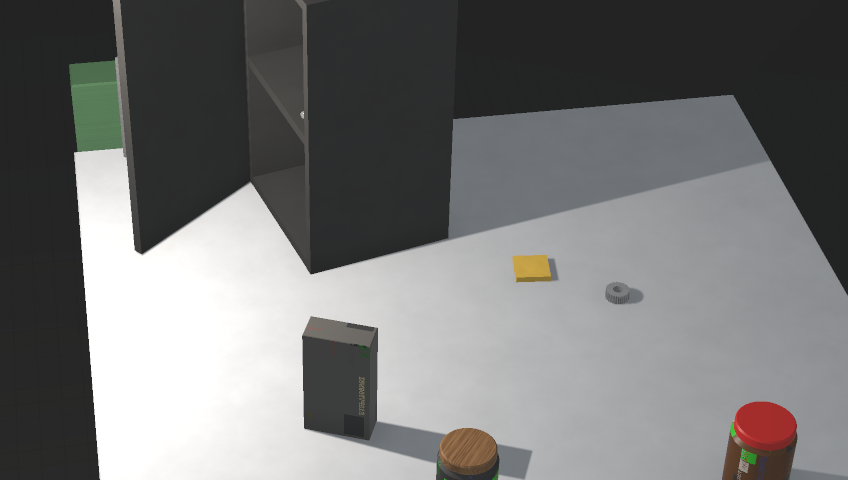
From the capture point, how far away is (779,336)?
2.619 m

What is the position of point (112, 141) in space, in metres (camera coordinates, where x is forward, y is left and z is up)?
(3.638, 0.599, 0.189)

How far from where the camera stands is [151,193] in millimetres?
2684

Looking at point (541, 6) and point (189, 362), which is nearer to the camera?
point (189, 362)

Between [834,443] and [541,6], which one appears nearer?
[834,443]

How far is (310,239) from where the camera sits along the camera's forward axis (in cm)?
266.1

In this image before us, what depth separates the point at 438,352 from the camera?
8.448 ft

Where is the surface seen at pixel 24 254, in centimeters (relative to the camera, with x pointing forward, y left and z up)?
(409.9, 86.5, -3.1)

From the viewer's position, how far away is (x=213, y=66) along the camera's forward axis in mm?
2680

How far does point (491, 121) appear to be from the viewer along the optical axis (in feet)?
9.897

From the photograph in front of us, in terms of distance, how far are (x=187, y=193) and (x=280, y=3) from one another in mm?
309

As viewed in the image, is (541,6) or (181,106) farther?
(541,6)

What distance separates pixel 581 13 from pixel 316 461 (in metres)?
2.747

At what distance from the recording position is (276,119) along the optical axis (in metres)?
2.812

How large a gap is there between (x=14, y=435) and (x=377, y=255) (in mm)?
1227

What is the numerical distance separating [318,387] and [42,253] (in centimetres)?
184.7

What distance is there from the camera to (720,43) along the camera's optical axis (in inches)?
190.97
